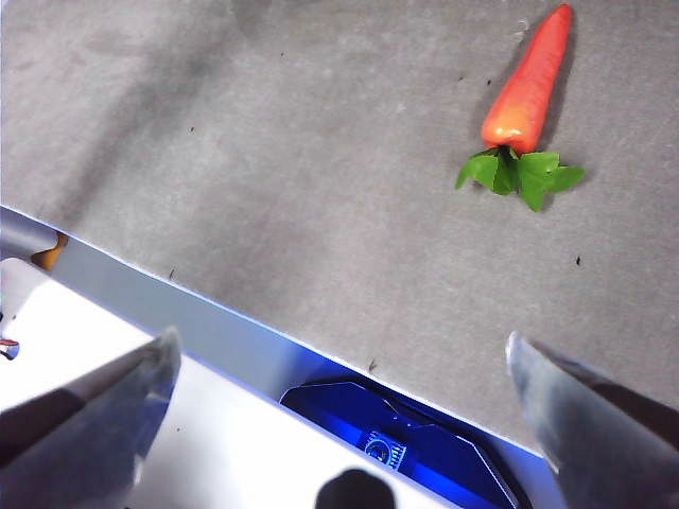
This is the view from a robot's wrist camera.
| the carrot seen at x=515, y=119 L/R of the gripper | right |
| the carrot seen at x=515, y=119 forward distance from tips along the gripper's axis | 235 mm |
